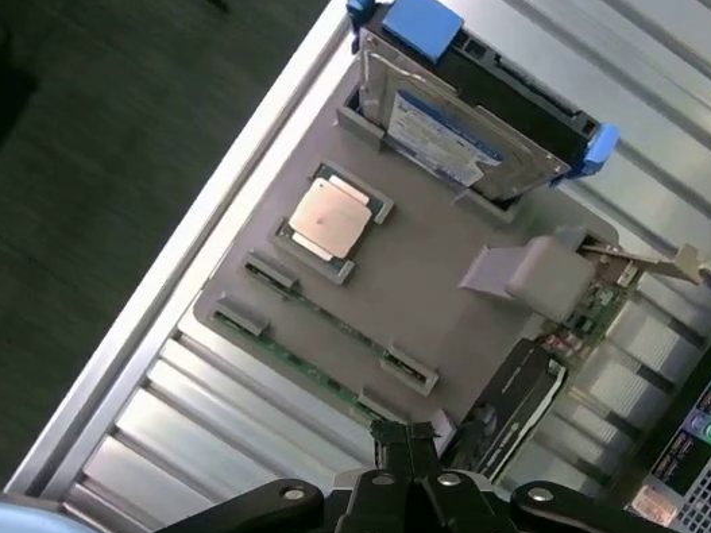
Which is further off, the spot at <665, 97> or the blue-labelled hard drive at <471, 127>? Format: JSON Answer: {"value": "spot at <665, 97>"}
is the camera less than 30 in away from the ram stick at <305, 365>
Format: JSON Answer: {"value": true}
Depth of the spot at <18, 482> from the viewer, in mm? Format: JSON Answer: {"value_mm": 367}
